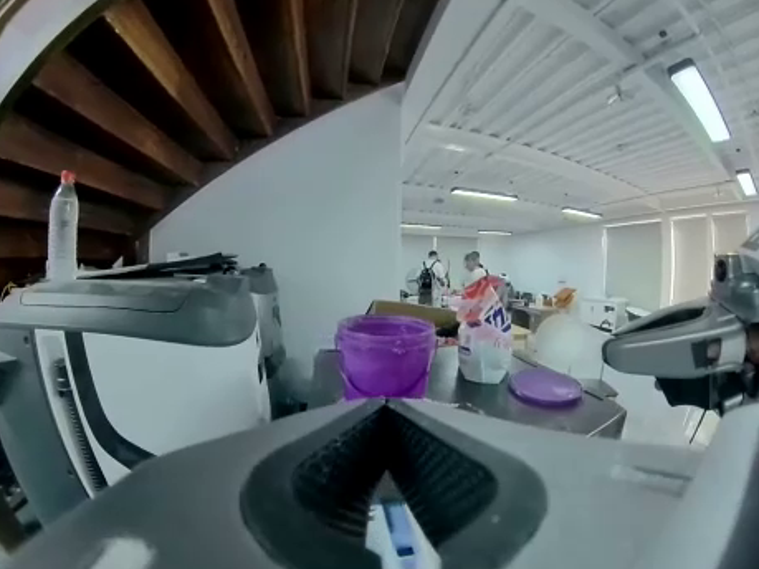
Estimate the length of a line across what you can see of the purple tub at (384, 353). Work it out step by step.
True span ≈ 14.1 cm
Edge pixels: (339, 357), (432, 357)
Apparent span = 432 − 339 = 93 px
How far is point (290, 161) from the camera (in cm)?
143.3
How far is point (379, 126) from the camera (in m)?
1.563
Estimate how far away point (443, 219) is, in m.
4.561
